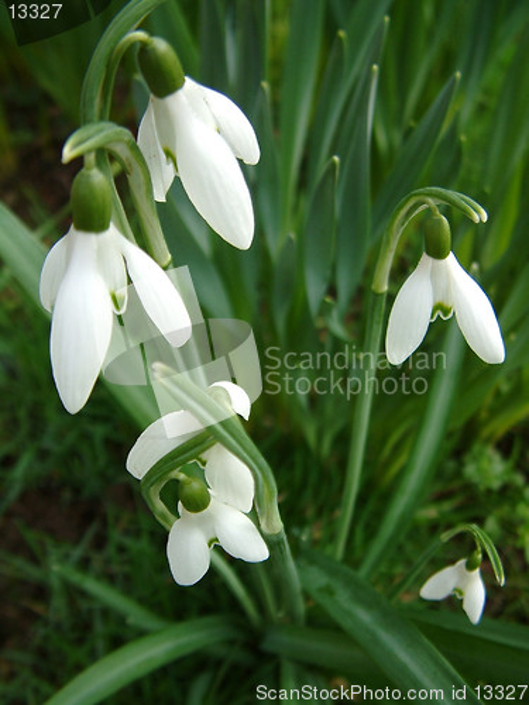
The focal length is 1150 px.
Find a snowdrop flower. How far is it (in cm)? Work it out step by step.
Position in the image: (99, 293)
Edges: (79, 409), (99, 172)
Size in pixels = √((99 - 79)² + (409 - 172)²) = 238 px
Physical size ≈ 3.1 cm
Distance = focal length × physical size / size in pixels = 1150 × 3.1 / 238 = 15.0 cm
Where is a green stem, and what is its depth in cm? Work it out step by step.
Position in the image: (360, 422)
Edges: (340, 557), (380, 295)
Size in pixels = √((380 - 340)² + (557 - 295)²) = 265 px
Physical size ≈ 5.1 cm
Distance = focal length × physical size / size in pixels = 1150 × 5.1 / 265 = 22.1 cm
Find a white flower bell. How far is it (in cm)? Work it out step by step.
Position in the image: (199, 150)
Edges: (147, 50), (248, 246)
Size in pixels = √((248 - 147)² + (246 - 50)²) = 220 px
Physical size ≈ 3.0 cm
Distance = focal length × physical size / size in pixels = 1150 × 3.0 / 220 = 15.7 cm
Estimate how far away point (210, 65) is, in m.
0.258
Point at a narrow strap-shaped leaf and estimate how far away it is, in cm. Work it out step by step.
Position in the image: (378, 628)
Edges: (302, 559), (478, 701)
Size in pixels = √((478 - 302)² + (701 - 559)²) = 226 px
Physical size ≈ 4.1 cm
Distance = focal length × physical size / size in pixels = 1150 × 4.1 / 226 = 20.9 cm
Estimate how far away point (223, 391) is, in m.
0.173
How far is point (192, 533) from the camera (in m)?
0.178
